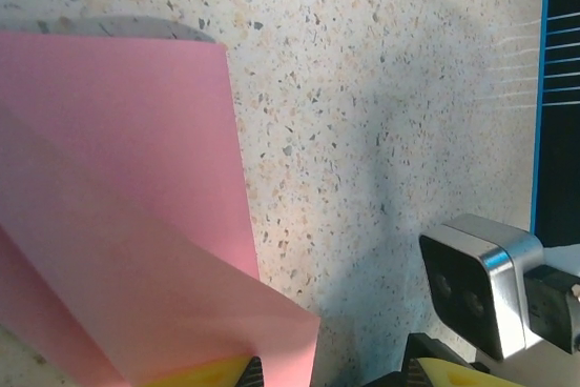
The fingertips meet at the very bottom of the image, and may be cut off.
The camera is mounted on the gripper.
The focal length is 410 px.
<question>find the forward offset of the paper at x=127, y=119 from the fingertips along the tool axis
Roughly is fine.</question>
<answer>~2 cm.</answer>
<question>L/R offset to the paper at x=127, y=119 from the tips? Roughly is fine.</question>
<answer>Left 4 cm.</answer>
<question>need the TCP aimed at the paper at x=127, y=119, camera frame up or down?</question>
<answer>Up.</answer>
